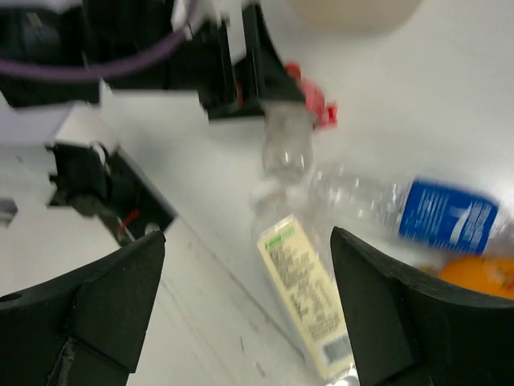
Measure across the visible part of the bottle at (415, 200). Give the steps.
Actual size: about 5.8 cm
Opposite edges: (407, 239), (420, 179)
Size in pixels = sqrt((420 - 407)^2 + (239 - 179)^2) = 61 px
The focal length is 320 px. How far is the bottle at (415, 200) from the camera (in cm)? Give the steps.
Depth = focal length * actual size / size in pixels = 320 * 5.8 / 61 = 30.4 cm
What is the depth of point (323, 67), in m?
0.429
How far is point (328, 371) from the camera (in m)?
0.274
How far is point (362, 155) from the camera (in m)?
0.381
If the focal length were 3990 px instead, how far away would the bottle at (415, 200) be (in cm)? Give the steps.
Depth = focal length * actual size / size in pixels = 3990 * 5.8 / 61 = 379.4 cm
